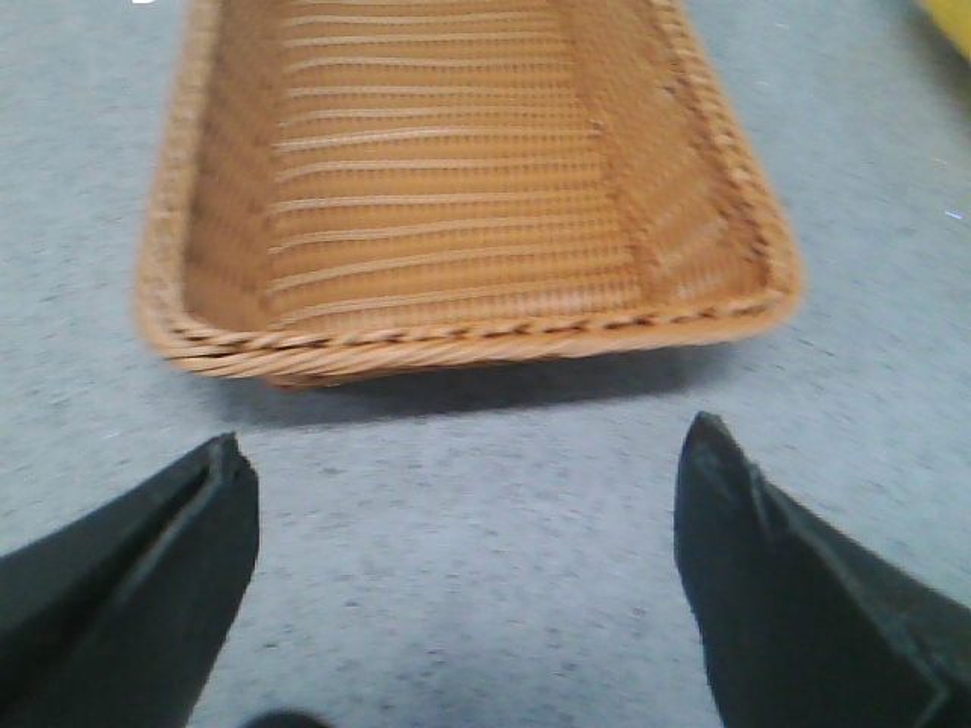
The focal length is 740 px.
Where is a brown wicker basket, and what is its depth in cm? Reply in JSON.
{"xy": [457, 342], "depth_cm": 24.9}
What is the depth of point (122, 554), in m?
0.076
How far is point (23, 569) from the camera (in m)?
0.071
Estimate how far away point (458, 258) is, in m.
0.341
